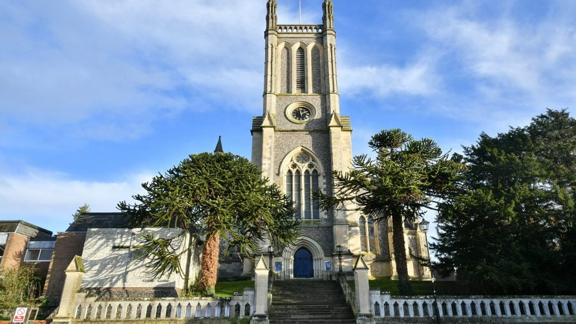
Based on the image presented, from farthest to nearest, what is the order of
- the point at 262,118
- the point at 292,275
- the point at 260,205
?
the point at 262,118
the point at 292,275
the point at 260,205

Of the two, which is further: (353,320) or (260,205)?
(260,205)

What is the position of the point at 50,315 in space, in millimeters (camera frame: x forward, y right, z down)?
(16077, -9850, 6387)

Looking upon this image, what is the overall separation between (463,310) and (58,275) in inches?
882

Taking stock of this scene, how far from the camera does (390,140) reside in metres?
23.7

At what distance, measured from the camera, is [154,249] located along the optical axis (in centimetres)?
1831

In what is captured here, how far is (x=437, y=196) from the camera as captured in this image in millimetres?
21324

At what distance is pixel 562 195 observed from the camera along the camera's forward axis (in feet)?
60.3

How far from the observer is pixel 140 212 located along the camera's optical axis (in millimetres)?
21169

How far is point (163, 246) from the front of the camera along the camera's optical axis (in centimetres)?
1794

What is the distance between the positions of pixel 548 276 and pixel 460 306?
16.4 ft

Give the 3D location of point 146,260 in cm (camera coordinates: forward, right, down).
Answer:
(2131, -789, 547)

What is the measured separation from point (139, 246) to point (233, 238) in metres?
5.55

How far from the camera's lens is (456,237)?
1993cm

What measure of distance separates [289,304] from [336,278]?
5519 mm

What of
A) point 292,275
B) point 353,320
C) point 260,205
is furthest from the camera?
point 292,275

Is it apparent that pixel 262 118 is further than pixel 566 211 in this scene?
Yes

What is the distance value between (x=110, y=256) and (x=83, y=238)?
3.50 m

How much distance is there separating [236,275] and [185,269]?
6868 mm

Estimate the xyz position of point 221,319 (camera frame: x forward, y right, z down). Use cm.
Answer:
(1558, -271, 646)

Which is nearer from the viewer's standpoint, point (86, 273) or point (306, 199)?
point (86, 273)

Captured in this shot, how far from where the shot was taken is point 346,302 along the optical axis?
18336 mm

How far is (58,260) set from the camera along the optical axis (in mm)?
23393
